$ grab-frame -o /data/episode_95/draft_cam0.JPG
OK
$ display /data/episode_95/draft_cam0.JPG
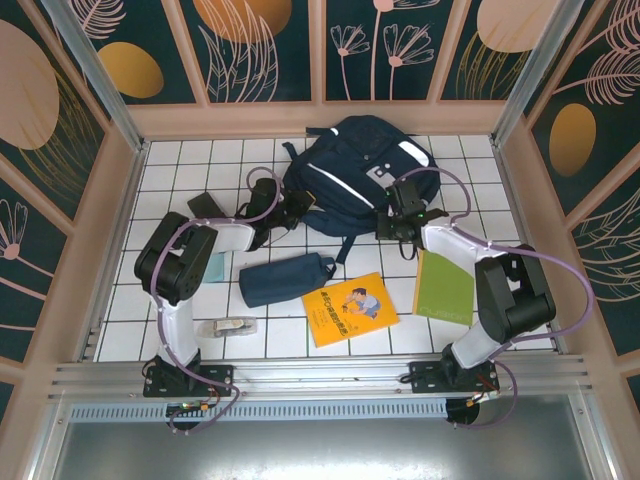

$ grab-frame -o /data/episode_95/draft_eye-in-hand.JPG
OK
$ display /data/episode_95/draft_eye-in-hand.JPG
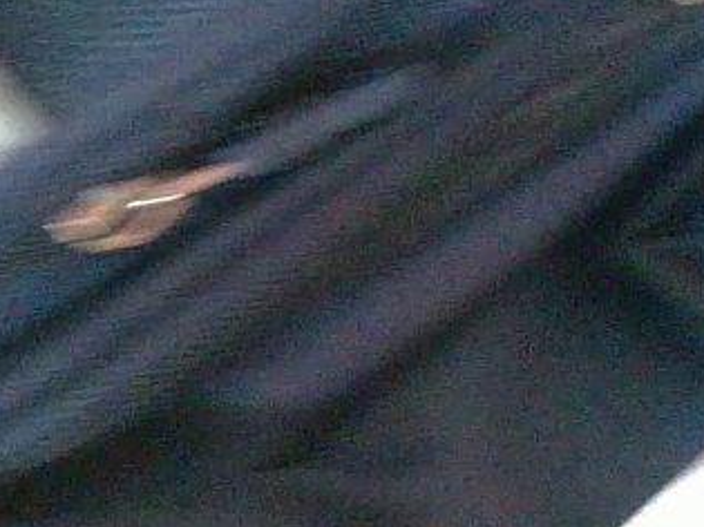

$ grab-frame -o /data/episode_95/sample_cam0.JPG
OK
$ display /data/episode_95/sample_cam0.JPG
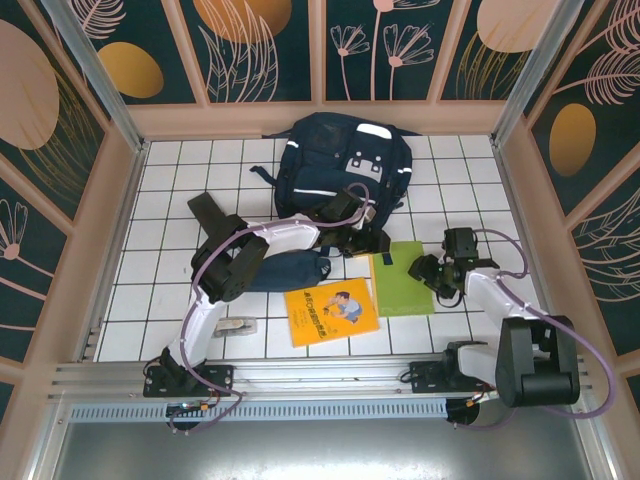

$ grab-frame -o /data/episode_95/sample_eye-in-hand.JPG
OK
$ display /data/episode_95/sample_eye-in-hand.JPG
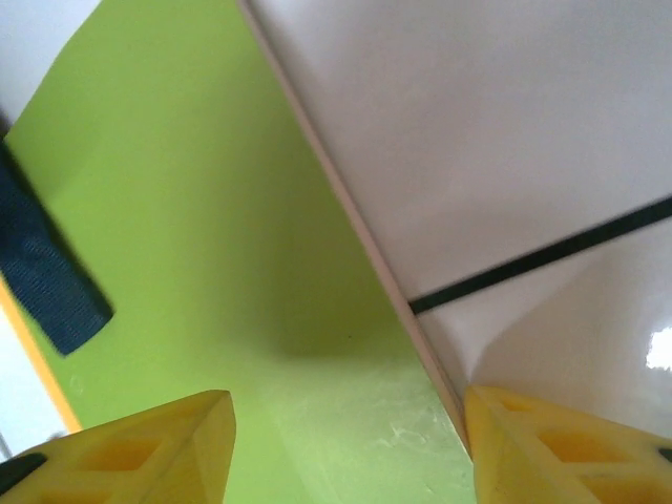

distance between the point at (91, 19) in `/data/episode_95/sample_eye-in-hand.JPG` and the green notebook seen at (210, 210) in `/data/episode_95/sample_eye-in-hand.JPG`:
61 millimeters
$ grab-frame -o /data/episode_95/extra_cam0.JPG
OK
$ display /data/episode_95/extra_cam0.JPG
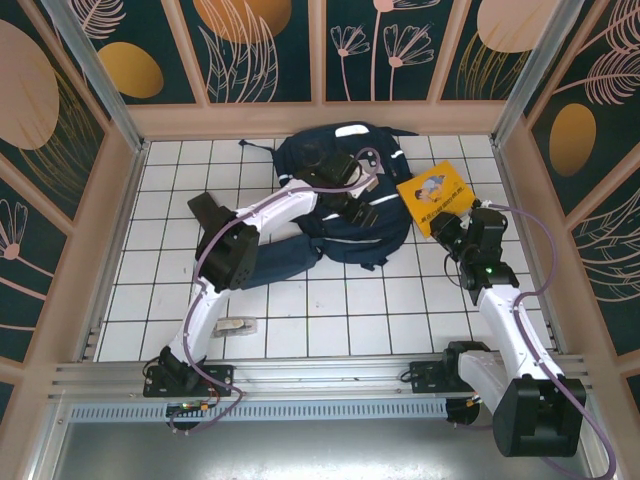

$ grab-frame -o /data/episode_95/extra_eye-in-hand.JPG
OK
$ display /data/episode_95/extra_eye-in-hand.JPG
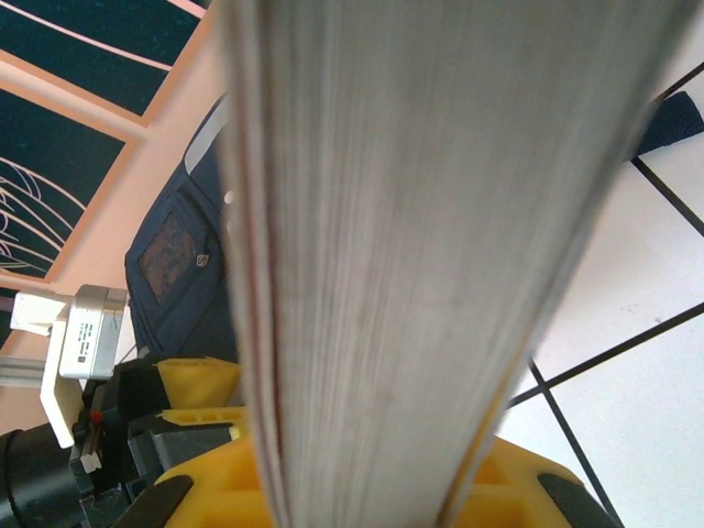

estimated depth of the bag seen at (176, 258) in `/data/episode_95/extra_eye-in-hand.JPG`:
463 millimeters
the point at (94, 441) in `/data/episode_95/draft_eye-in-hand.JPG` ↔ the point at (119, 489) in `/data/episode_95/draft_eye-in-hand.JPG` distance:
7 millimeters
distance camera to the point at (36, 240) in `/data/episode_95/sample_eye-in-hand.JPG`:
133 millimeters
